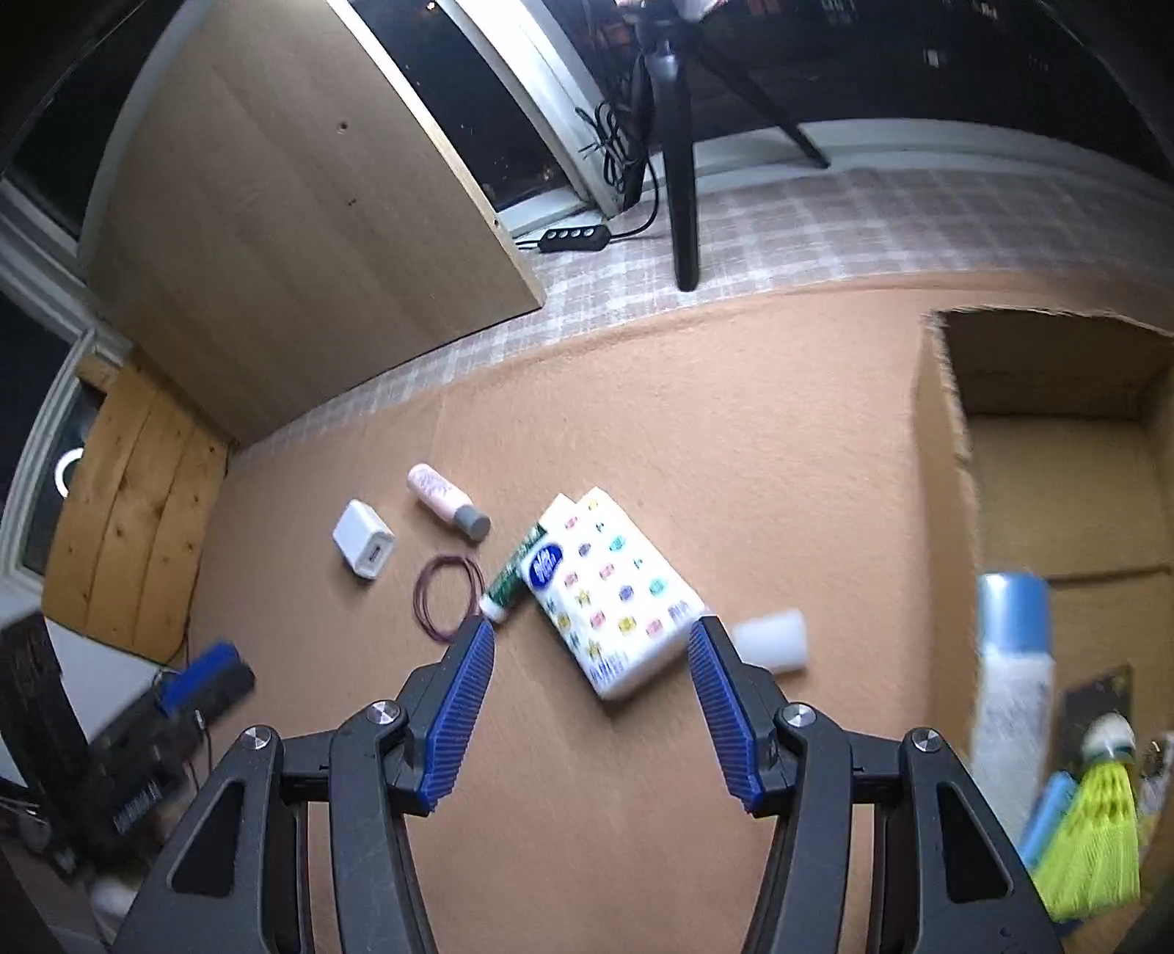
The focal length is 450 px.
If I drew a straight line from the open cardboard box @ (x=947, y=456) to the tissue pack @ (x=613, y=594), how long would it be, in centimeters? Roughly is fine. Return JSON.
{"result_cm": 13}
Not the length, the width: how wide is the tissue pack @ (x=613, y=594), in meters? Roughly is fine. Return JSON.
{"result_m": 0.05}
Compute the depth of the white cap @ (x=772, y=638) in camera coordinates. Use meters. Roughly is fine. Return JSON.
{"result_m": 0.16}
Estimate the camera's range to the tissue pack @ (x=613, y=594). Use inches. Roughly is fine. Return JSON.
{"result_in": 7}
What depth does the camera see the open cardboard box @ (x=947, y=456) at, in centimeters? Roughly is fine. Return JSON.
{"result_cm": 11}
